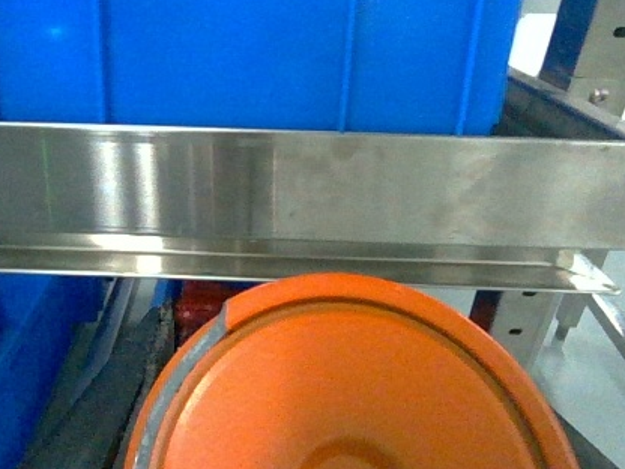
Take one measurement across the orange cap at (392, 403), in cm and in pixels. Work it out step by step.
Real span: about 4.3 cm
Edge pixels: (144, 403), (547, 403)
Span in pixels = 547 - 144 = 403 px
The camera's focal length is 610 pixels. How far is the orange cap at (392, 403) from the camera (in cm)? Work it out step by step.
Depth = focal length * real span / span in pixels = 610 * 4.3 / 403 = 6.5 cm
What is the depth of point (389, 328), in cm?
6.7
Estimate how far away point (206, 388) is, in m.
0.064
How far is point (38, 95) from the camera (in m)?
0.341
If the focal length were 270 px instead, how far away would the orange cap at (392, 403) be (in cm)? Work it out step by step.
Depth = focal length * real span / span in pixels = 270 * 4.3 / 403 = 2.9 cm
